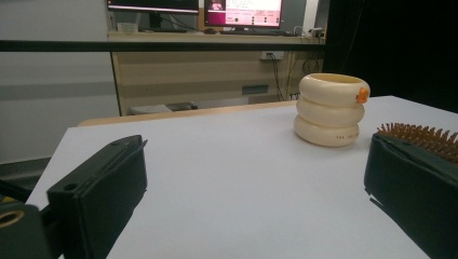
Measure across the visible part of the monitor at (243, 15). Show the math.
True size ≈ 60.3 cm
Endpoints: (204, 15), (280, 15)
Size in the image = 280 - 204 = 76 px
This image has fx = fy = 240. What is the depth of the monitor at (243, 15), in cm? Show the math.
Depth = focal length · true size / size in the image = 240 · 60.3 / 76 = 190.4 cm
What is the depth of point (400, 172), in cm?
7.5
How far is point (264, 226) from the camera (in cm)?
21.2
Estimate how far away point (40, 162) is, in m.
1.309
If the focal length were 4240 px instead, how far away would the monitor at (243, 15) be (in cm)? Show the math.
Depth = focal length · true size / size in the image = 4240 · 60.3 / 76 = 3364.1 cm
